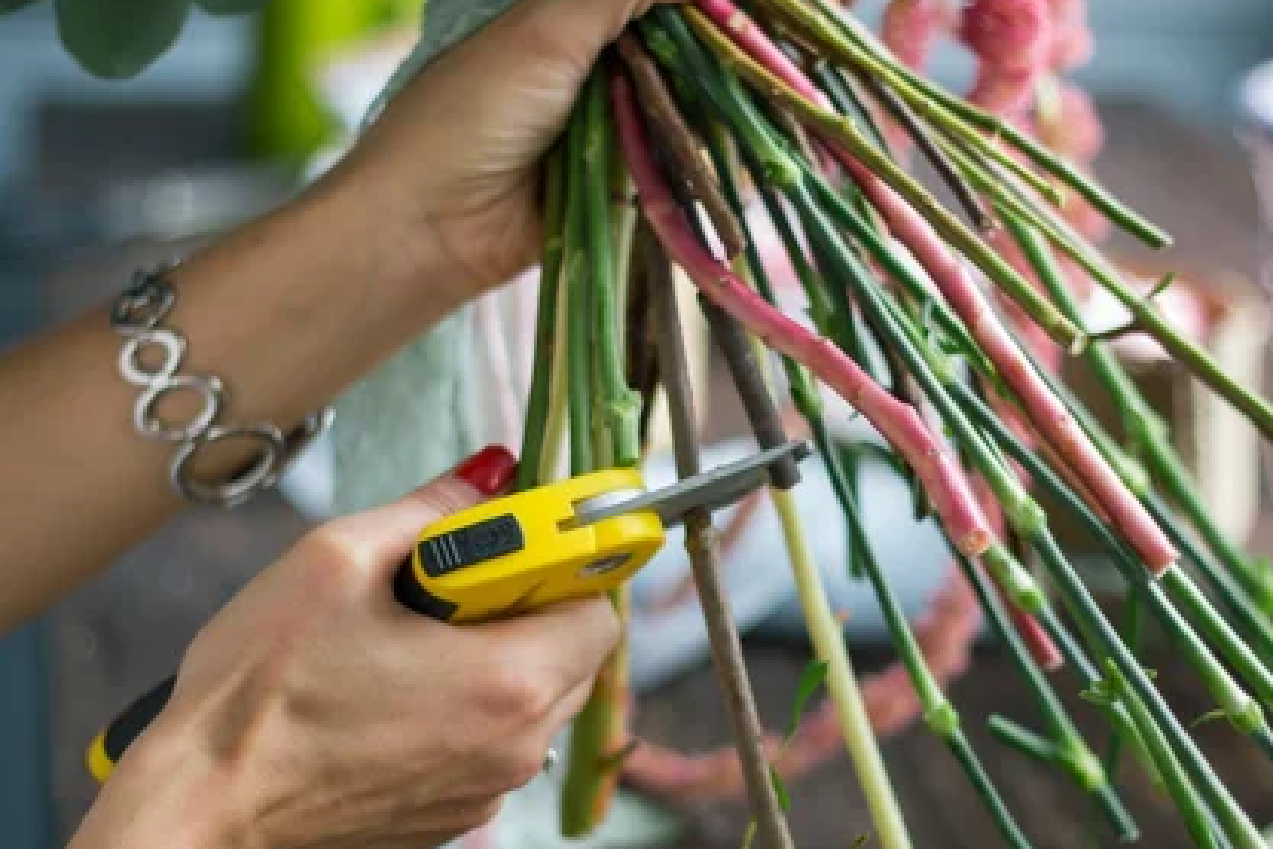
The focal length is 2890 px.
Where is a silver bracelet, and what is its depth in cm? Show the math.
Position in the image: (209, 395)
Edge pixels: (120, 297), (257, 493)
Apparent span = sqrt((257 - 120)^2 + (493 - 297)^2) = 239 px
Physical span: about 6.6 cm
Distance = focal length * physical span / apparent span = 2890 * 6.6 / 239 = 79.8 cm
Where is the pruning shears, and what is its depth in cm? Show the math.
Position in the image: (523, 557)
Edge pixels: (90, 746), (804, 441)
Apparent span = sqrt((804 - 90)^2 + (746 - 441)^2) = 776 px
Physical span: about 17.4 cm
Distance = focal length * physical span / apparent span = 2890 * 17.4 / 776 = 64.8 cm
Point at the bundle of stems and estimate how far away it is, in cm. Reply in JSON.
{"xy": [947, 419], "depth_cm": 67.3}
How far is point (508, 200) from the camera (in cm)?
79.2
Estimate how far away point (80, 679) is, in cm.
90.4
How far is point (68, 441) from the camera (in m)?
0.795
